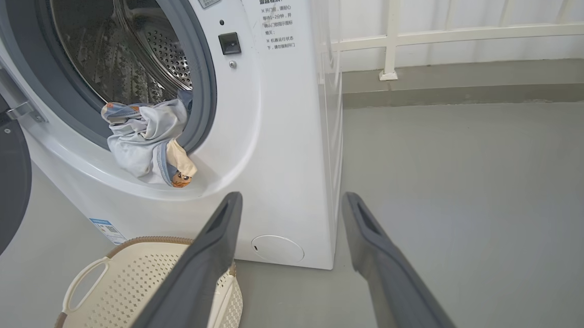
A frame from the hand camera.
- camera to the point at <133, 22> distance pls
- 59.7 centimeters.
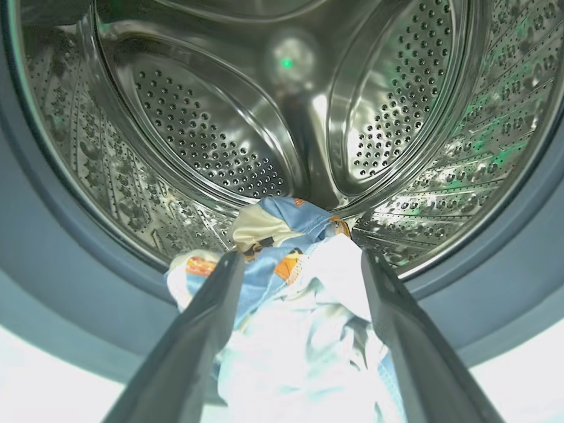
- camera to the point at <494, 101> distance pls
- 32.0 centimeters.
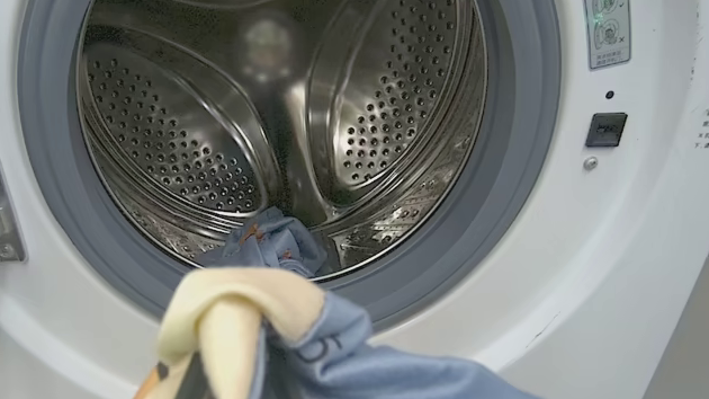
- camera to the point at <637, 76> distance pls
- 36.1 centimeters.
